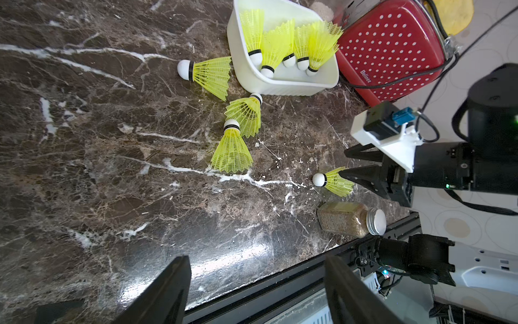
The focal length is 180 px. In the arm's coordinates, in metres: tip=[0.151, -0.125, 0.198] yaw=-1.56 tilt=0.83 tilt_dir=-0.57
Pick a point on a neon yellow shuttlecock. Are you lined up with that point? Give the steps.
Neon yellow shuttlecock: at (207, 72)
Where the gripper would land, going straight down: (186, 224)
Offset right in the image: about 0.008 m
Offset up in the image: about 0.206 m
Image right, in the arm's axes = (cos(yaw), sin(yaw)) = (cos(-1.56), sin(-1.56)) = (0.011, -1.000)
Image up, in the arm's axes = (-sin(yaw), cos(yaw)) = (1.000, 0.011)
Move = offset right * image right + offset up * image up = 0.008 * (0.011, -1.000) + 0.206 * (1.000, 0.011) = (0.206, -0.006) m
Goal = tip + move = (0.151, -0.125) + (0.206, -0.006) = (0.357, -0.131) m
Length of the move = sqrt(0.206^2 + (-0.006)^2) = 0.206 m
Lined up (within 0.02 m)? 0.206 >= 0.02, so no
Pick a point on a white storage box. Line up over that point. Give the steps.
White storage box: at (288, 10)
Where the gripper would land, going straight down: (186, 224)
Offset right in the image: about 0.155 m
Offset up in the image: about 0.375 m
Image right, in the arm's axes = (cos(yaw), sin(yaw)) = (cos(-1.56), sin(-1.56)) = (0.011, -1.000)
Image up, in the arm's axes = (-sin(yaw), cos(yaw)) = (1.000, 0.011)
Move = offset right * image right + offset up * image up = 0.155 * (0.011, -1.000) + 0.375 * (1.000, 0.011) = (0.377, -0.151) m
Goal = tip + move = (0.151, -0.125) + (0.377, -0.151) = (0.528, -0.276) m
Length of the move = sqrt(0.377^2 + (-0.151)^2) = 0.406 m
Lined up before moving (within 0.02 m)? 0.406 >= 0.02, so no
